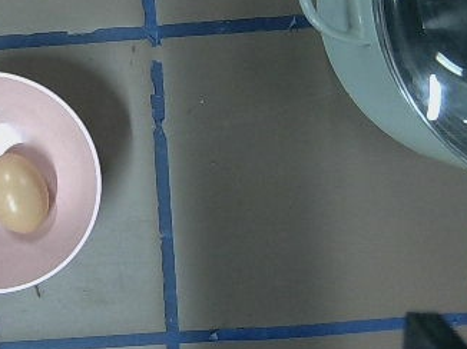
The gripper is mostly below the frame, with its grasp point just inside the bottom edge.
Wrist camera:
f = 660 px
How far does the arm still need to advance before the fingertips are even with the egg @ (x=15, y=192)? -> Around 30.5 cm forward.
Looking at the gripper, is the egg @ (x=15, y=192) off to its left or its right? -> Confirmed: left.
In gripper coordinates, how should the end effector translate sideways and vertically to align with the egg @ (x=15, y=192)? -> The gripper should go 10.4 cm left and 4.3 cm down.
